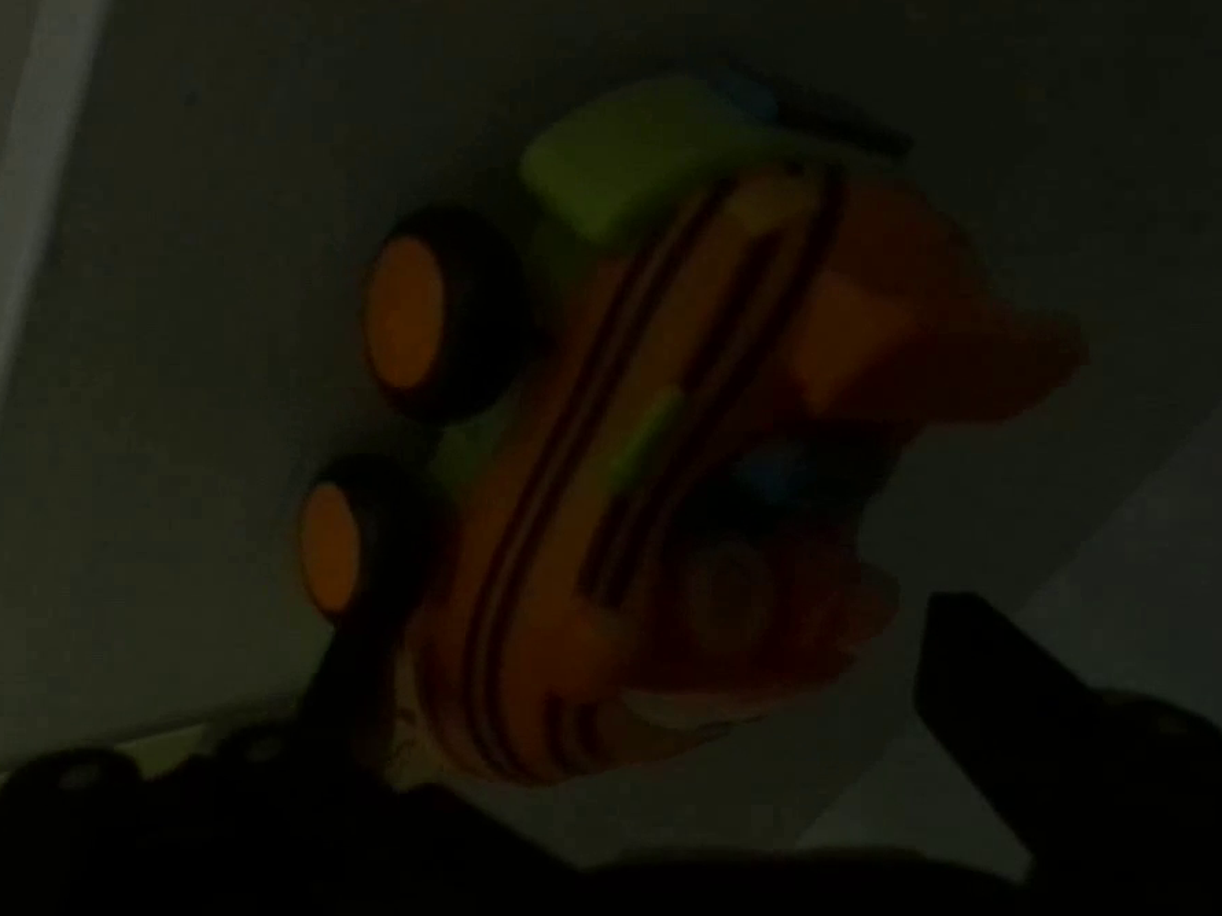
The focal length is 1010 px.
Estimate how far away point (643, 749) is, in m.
0.154
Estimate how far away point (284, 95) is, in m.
0.119
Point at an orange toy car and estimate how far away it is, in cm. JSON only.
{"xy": [633, 593], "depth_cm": 13.3}
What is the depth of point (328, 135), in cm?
12.5
